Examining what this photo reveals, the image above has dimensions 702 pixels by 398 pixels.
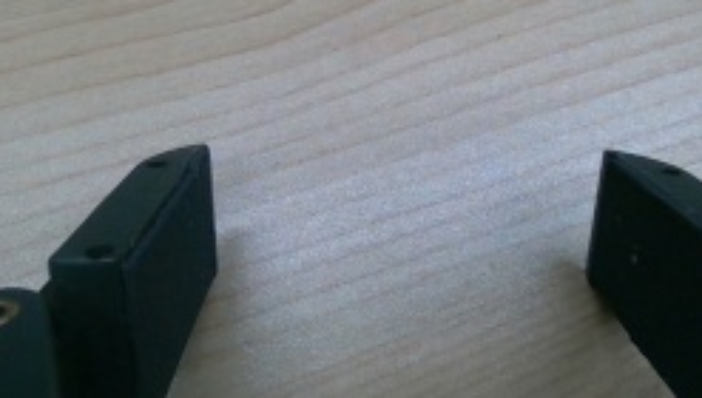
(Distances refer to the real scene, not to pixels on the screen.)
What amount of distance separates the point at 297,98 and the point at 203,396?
0.060 meters

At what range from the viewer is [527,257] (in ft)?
0.370

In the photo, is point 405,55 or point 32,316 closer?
point 32,316

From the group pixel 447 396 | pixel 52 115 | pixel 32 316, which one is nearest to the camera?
pixel 32 316

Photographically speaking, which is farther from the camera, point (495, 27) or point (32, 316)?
point (495, 27)

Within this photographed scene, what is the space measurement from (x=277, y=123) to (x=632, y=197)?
0.068 metres

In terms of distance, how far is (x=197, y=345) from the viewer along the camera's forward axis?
0.106 m

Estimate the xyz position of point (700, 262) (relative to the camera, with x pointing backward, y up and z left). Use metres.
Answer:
(-0.073, -0.007, -0.041)

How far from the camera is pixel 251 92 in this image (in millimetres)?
127

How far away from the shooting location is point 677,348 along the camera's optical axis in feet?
0.255

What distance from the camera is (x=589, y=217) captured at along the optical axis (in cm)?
11.6

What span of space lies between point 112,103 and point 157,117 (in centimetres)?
1.0

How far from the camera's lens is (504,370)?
0.343 feet

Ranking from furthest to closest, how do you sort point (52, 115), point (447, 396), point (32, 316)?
point (52, 115) > point (447, 396) > point (32, 316)

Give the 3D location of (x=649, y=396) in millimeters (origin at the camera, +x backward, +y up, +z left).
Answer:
(-103, -32, -49)

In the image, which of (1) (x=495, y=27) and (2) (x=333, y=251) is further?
(1) (x=495, y=27)

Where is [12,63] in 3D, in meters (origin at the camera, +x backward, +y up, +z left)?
(-0.129, 0.029, 0.073)

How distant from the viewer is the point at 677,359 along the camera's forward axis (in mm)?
78

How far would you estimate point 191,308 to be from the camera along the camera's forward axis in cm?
8.4

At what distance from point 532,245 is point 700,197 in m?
0.037

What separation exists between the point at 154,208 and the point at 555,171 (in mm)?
79

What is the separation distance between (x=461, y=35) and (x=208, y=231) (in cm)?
7.4

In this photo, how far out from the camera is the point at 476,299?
0.110 meters
